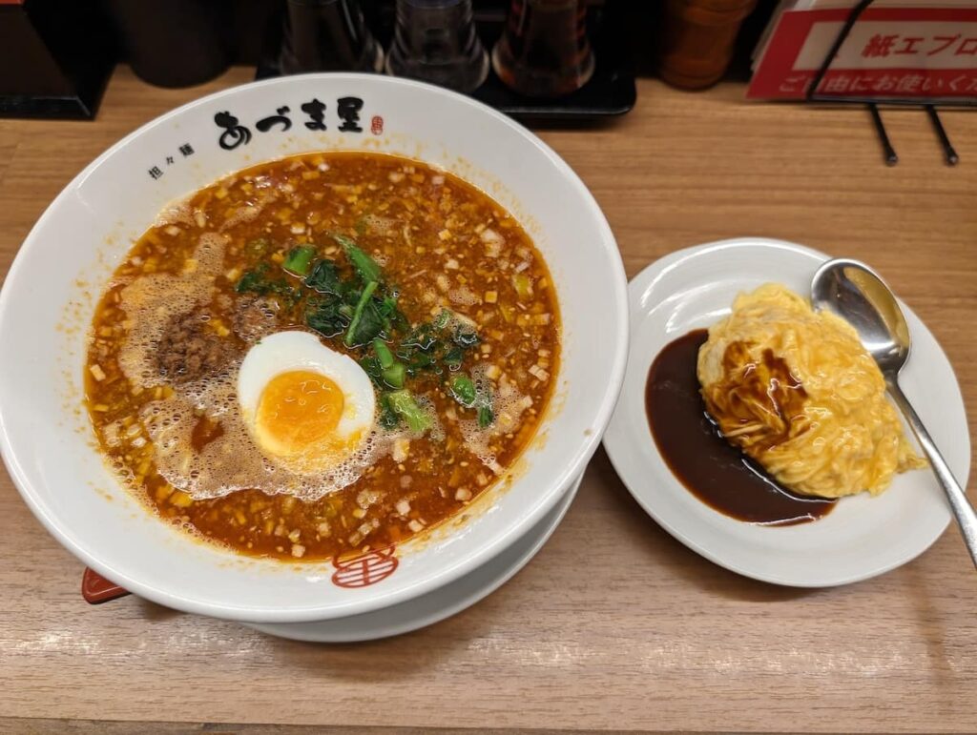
**Give me the range from the camera to the white plate @ (856, 517).**
It's 12.9 inches away.

**Estimate how far from the lens the soft-boiled egg half is.**
About 13.2 inches from the camera.

**Which is nearer to us in this shot, the spot at (702, 632) or the spot at (594, 169)?**
That's the spot at (702, 632).

**Can you tell how much farther the camera is from the spot at (733, 117) than from the ramen soup @ (323, 357)?**
It's 3.8 inches deeper.

**What depth would a depth sensor at the camera report for the spot at (426, 115)?**
Roughly 14.2 inches from the viewpoint.

**distance from camera to the scrambled egg omelet?**
13.2 inches or so.

**How long would a straight line from the soft-boiled egg half @ (303, 401) to the white plate @ (856, 517) be?**
Looks like 8.9 inches.

